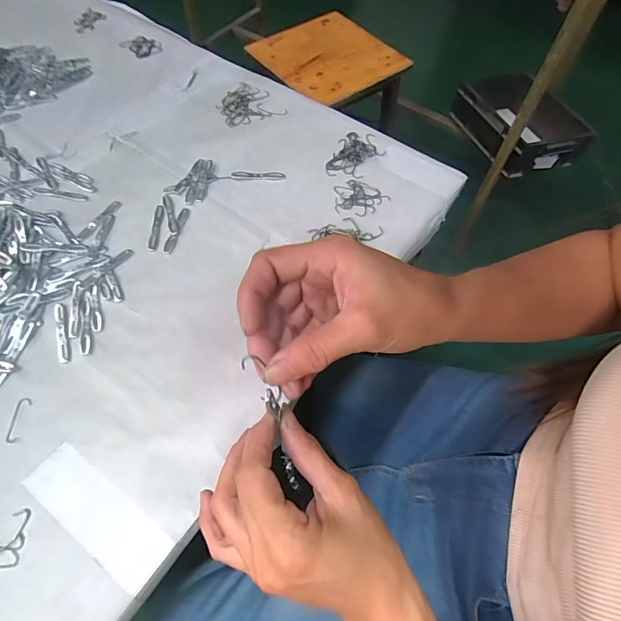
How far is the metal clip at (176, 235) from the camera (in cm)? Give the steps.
Endpoints: (187, 208), (166, 254)
Actual size ≈ 6.1 cm
Apparent size = √((187 - 166)² + (254 - 208)²) = 51 px
Focal length ≈ 400 px
Distance = focal length × actual size / apparent size = 400 × 6.1 / 51 = 47.8 cm
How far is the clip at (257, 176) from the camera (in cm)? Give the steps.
Endpoints: (230, 175), (285, 176)
Actual size ≈ 7.3 cm
Apparent size = √((285 - 230)² + (176 - 175)²) = 55 px
Distance = focal length × actual size / apparent size = 400 × 7.3 / 55 = 53.1 cm
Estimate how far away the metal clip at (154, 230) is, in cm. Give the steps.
Endpoints: (161, 204), (151, 251)
Actual size ≈ 5.8 cm
Apparent size = √((161 - 151)² + (251 - 204)²) = 48 px
Distance = focal length × actual size / apparent size = 400 × 5.8 / 48 = 48.3 cm
